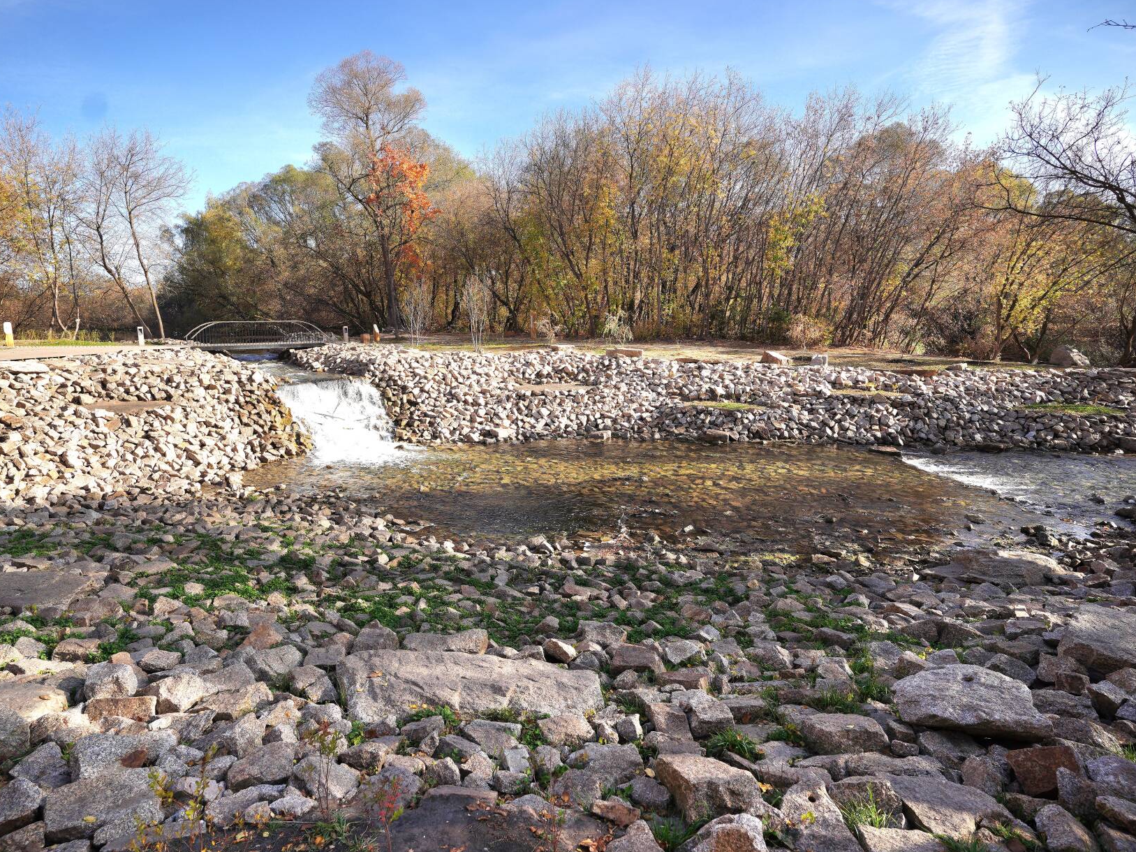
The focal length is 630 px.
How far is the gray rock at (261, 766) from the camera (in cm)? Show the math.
Opposite edges: (227, 773), (293, 761)
Real size ≈ 22.3 cm
Size in the image = √((293 − 227)² + (773 − 761)²) = 67 px
Depth = focal length × real size ÷ size in the image = 630 × 22.3 ÷ 67 = 209.7 cm
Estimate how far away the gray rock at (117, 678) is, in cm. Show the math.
Opposite edges: (83, 683), (145, 679)
Real size ≈ 25.0 cm
Size in the image = √((145 − 83)² + (683 − 679)²) = 62 px
Depth = focal length × real size ÷ size in the image = 630 × 25.0 ÷ 62 = 254.0 cm
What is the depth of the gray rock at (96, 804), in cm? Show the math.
Opposite edges: (43, 816), (155, 793)
Real size ≈ 33.8 cm
Size in the image = √((155 − 43)² + (816 − 793)²) = 114 px
Depth = focal length × real size ÷ size in the image = 630 × 33.8 ÷ 114 = 186.8 cm
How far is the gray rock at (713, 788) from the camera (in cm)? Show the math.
Opposite edges: (662, 783), (758, 783)
Real size ≈ 29.6 cm
Size in the image = 758 − 662 = 96 px
Depth = focal length × real size ÷ size in the image = 630 × 29.6 ÷ 96 = 194.2 cm
